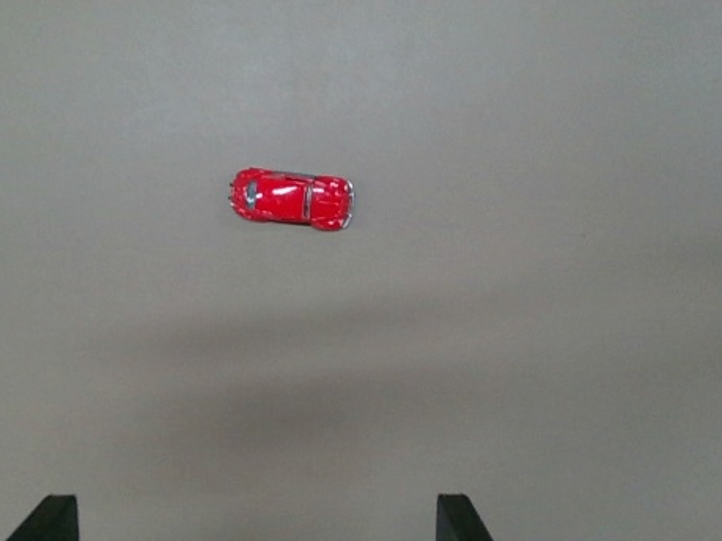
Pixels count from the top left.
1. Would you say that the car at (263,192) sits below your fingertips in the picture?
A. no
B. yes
A
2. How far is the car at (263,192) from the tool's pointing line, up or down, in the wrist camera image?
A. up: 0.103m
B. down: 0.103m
A
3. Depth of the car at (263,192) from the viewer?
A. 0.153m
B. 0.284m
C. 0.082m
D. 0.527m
D
